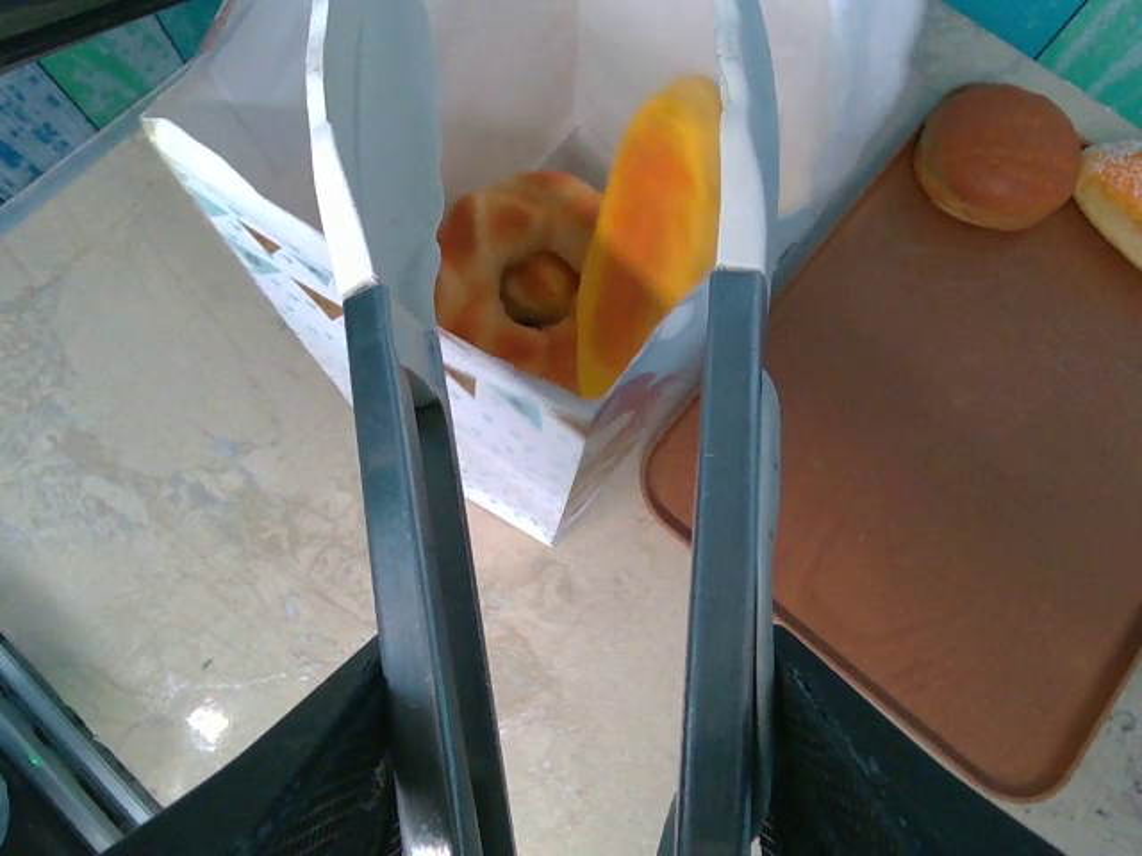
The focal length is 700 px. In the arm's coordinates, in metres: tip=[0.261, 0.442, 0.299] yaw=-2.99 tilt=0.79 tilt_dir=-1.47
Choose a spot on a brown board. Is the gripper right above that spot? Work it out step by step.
Brown board: pixel (893, 535)
Where the gripper would land: (561, 649)
Offset right in the picture ≈ 0.185 m
Offset up in the picture ≈ 0.059 m
Picture right, in the arm's axes = (cos(yaw), sin(yaw)) = (cos(-2.99), sin(-2.99)) = (-0.989, -0.151)
Picture up, in the arm's axes = (-sin(yaw), cos(yaw)) = (0.151, -0.989)
Move = offset right · picture right + offset up · picture up = 0.185 · (-0.989, -0.151) + 0.059 · (0.151, -0.989) = (-0.174, -0.086) m
Target = tip + move = (0.261, 0.442) + (-0.174, -0.086) = (0.087, 0.356) m
Distance to move = √((-0.174)² + (-0.086)²) = 0.194 m
Lined up (within 0.02 m)? 0.194 ≥ 0.02, so no
